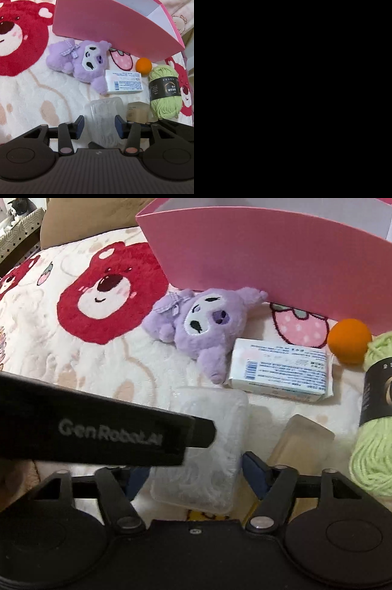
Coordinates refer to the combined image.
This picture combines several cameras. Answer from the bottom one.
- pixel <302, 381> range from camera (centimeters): 15.7
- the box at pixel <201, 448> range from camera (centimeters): 13.1
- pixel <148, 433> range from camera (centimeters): 7.4
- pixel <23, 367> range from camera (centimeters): 25.6
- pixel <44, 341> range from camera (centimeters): 28.3
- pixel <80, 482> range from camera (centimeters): 7.7
